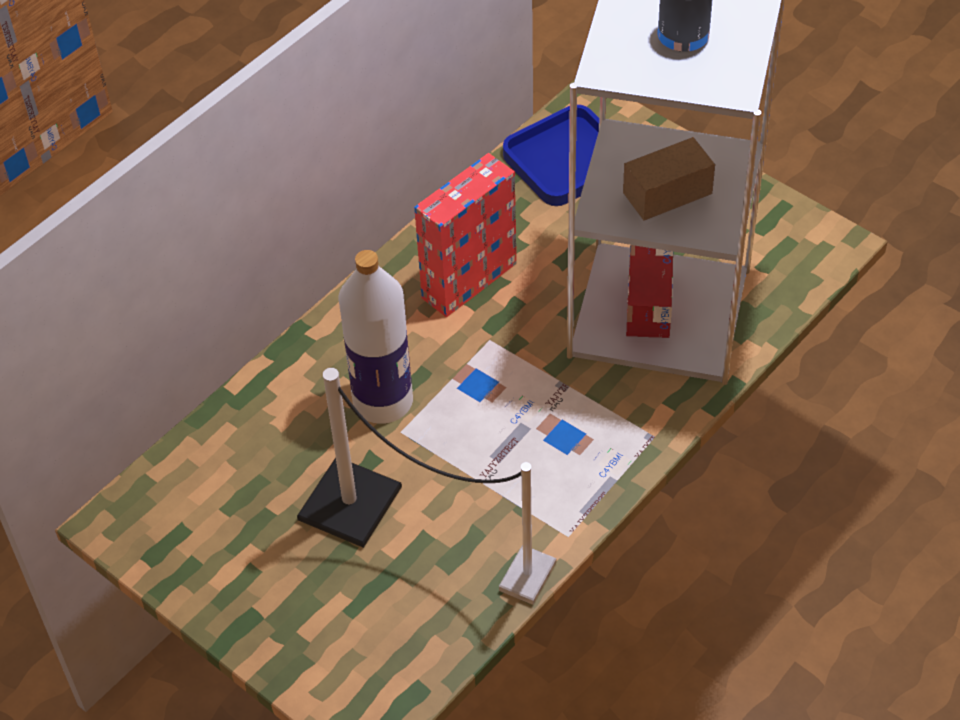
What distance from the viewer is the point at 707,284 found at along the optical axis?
284.0cm

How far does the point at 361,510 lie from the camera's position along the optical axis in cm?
260.5

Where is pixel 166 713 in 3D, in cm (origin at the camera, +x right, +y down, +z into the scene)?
(-52.9, 59.7, 318.6)

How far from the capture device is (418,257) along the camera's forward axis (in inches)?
109.48

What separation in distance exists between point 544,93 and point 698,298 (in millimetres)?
1357

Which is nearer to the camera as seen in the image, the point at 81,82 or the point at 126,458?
the point at 126,458

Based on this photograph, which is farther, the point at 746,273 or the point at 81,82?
the point at 81,82

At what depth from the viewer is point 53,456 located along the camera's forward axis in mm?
2735

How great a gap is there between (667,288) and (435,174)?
598 mm

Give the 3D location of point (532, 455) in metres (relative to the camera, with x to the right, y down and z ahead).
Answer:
(0.074, 0.135, 2.672)

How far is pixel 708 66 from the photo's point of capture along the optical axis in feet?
7.753

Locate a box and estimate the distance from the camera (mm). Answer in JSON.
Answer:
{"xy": [466, 234], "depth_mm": 2734}

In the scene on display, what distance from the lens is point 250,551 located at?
2.587 meters

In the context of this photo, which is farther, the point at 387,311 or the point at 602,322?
the point at 602,322

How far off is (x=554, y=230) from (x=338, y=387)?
2.125 ft

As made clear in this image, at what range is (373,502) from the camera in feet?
8.571

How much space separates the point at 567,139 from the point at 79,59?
1.322 meters

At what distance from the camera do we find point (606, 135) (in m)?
2.666
